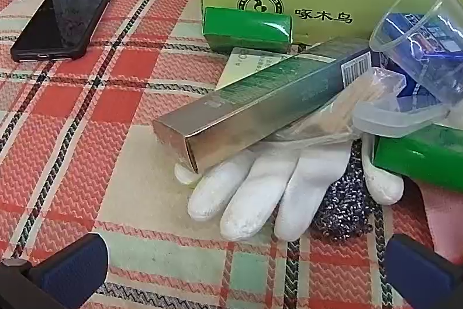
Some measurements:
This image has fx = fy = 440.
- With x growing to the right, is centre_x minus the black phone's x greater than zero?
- yes
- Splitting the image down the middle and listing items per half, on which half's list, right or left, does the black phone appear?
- left
